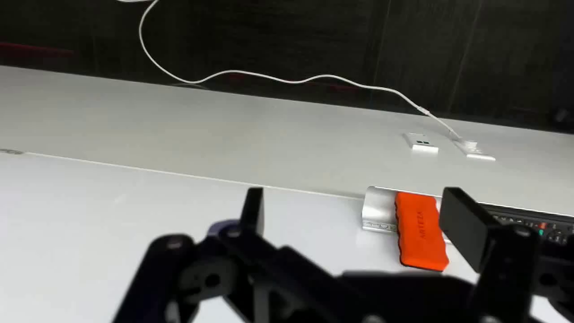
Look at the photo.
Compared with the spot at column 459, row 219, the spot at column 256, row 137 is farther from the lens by 62 cm.
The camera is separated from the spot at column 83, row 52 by 116 cm.
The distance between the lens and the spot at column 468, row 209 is 13 cm.
